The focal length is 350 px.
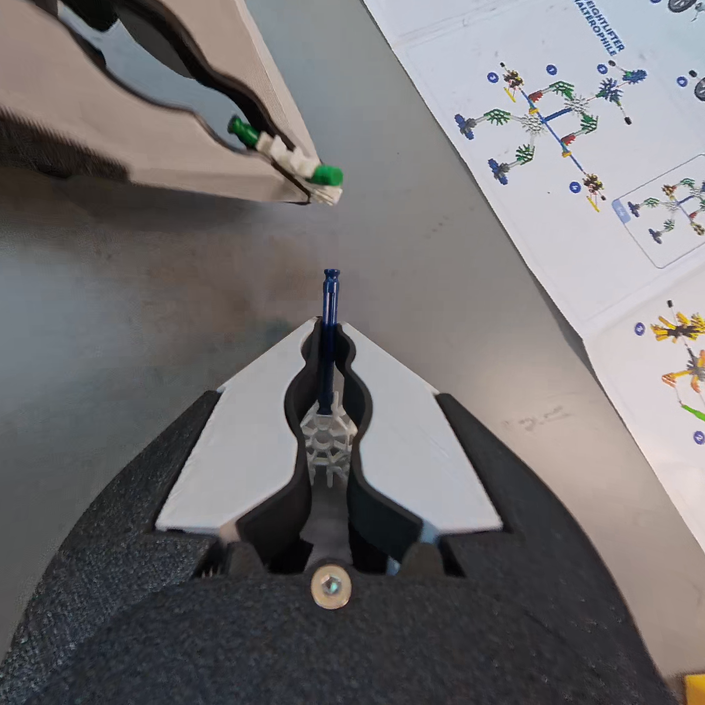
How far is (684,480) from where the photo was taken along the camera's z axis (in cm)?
18.5

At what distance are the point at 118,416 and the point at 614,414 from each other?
23.4 cm

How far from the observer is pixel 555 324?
0.188m

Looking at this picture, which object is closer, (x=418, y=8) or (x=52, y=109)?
(x=52, y=109)

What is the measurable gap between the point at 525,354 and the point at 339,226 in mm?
112

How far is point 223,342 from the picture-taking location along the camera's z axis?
157 millimetres

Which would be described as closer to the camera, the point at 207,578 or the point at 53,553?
the point at 207,578

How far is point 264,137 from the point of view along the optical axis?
0.389 ft

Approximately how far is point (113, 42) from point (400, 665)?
265mm

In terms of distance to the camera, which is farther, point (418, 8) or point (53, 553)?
point (418, 8)

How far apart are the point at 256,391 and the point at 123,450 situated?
0.089 metres

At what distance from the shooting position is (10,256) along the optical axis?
0.146m

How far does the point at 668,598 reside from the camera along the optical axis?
17.2cm

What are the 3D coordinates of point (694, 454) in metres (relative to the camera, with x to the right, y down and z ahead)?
(0.171, 0.052, 0.188)

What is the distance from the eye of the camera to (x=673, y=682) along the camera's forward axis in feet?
0.541

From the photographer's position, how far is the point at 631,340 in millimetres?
193

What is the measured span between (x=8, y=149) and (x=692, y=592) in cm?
31.0

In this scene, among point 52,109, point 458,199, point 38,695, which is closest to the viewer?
point 38,695

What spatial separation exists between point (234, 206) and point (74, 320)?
3.49 inches

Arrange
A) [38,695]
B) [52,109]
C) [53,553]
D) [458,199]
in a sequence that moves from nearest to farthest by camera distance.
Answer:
[38,695]
[52,109]
[53,553]
[458,199]

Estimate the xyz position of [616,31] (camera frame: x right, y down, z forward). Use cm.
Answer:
(15.8, -19.3, 22.9)

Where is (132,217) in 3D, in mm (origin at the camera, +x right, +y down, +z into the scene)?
(-103, -62, 159)

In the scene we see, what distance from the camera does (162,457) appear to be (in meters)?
0.074
